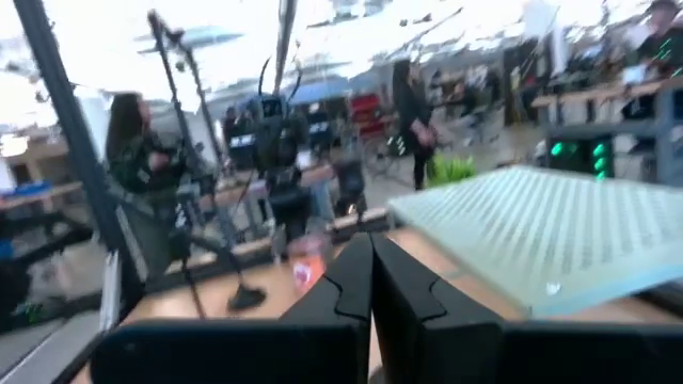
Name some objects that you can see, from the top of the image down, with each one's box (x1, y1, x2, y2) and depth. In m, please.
- black tripod: [147, 11, 266, 310]; 0.589 m
- wooden table: [531, 79, 681, 108]; 2.944 m
- green plant: [427, 155, 476, 188]; 0.612 m
- white perforated metal panel: [388, 166, 683, 317]; 0.278 m
- wooden table: [73, 229, 681, 384]; 0.660 m
- black round stand base: [227, 284, 266, 313]; 0.589 m

